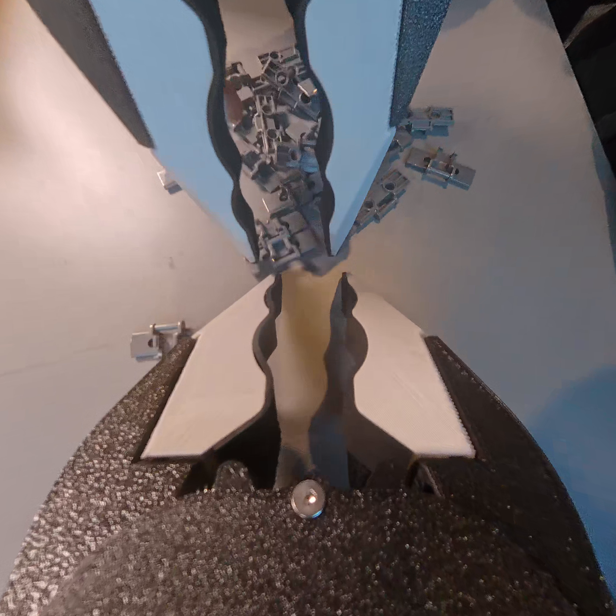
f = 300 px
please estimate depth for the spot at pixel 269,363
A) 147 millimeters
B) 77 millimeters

A

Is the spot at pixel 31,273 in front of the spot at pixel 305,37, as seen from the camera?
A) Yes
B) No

B

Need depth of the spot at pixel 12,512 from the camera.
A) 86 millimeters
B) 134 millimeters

B

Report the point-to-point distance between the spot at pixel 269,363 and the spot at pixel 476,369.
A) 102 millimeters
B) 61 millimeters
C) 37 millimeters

A

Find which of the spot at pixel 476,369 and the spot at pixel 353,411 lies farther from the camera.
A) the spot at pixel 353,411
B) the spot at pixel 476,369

B

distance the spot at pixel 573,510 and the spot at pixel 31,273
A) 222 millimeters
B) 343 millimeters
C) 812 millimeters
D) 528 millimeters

A

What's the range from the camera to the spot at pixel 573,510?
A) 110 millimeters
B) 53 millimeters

B

